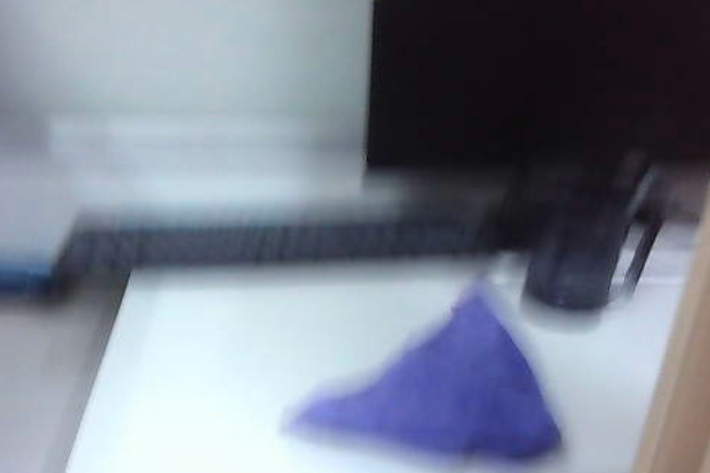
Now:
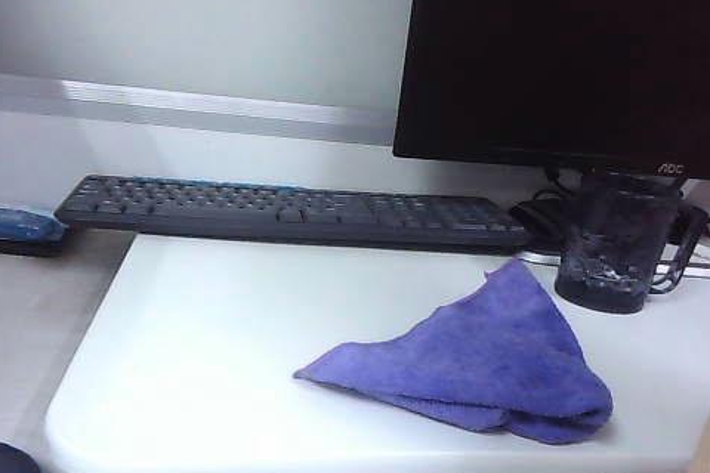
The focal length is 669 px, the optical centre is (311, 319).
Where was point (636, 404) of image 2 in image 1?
[589, 426]
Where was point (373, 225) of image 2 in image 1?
[347, 257]
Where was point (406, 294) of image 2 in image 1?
[380, 328]
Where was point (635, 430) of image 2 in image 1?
[584, 454]
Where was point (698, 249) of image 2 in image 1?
[657, 248]
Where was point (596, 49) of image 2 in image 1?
[544, 76]
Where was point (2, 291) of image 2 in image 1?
[6, 350]
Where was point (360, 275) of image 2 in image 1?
[337, 310]
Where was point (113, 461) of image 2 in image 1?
out of view
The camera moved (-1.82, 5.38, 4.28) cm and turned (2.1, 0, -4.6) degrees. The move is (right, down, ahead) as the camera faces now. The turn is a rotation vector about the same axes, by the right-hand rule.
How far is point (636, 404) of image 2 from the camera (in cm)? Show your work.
In image 1: (589, 426)
Lens distortion: small
Without the rotation = (589, 426) rotated by (-2.1, 0, 4.6) degrees = (580, 473)
Shift in y = 473 - 404 = 69 px
Pixels from centre = 473 - 319 = 154 px
Depth = (focal length * move down - pixels from centre * move ahead) / shift = (669 * 5.38 - 154 * 4.28) / 69 = (3599.22 - 659.12) / 69 = 2940.1 / 69 = 42.6 cm
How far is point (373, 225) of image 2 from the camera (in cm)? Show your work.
In image 1: (347, 257)
Lens distortion: small
Without the rotation = (347, 257) rotated by (-2.1, 0, 4.6) degrees = (351, 285)
Shift in y = 285 - 225 = 60 px
Pixels from centre = 285 - 319 = -34 px
Depth = (focal length * move down - pixels from centre * move ahead) / shift = (669 * 5.38 - (-34) * 4.28) / 60 = (3599.22 - (-145.52)) / 60 = 3744.74 / 60 = 62.4 cm
